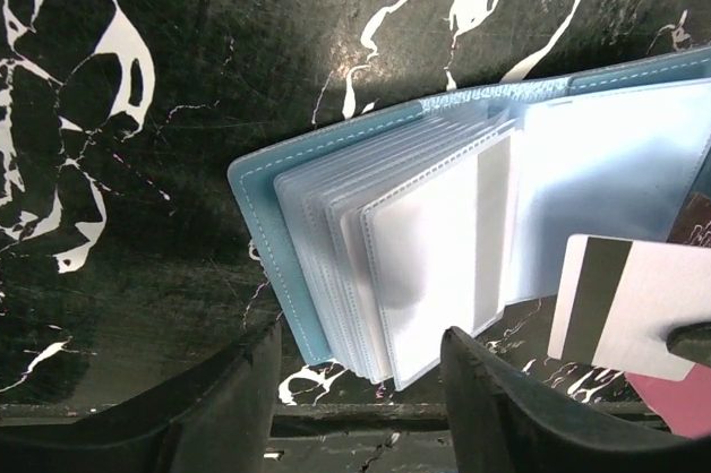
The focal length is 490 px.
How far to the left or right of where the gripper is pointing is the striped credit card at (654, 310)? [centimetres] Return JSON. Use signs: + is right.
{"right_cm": 10.4}

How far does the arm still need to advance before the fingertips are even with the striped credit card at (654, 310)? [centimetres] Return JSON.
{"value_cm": 1.8}

